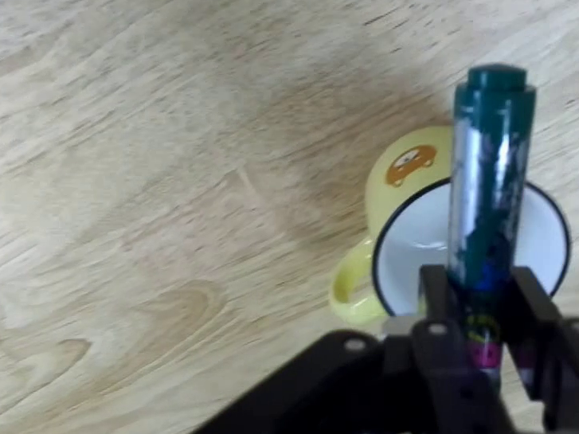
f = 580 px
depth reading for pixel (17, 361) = 0.408 m
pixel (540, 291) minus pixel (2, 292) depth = -0.241 m
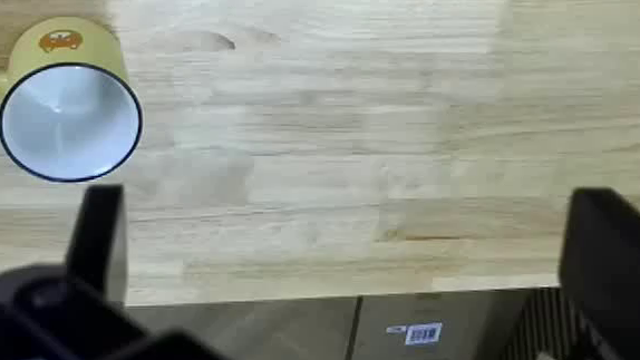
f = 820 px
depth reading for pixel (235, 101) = 0.659 m
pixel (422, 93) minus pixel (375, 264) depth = -0.112 m
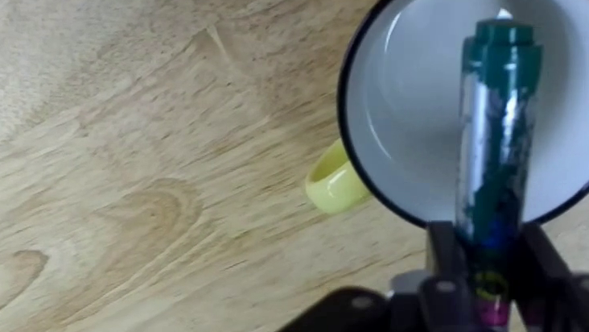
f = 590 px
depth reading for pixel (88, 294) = 0.349 m
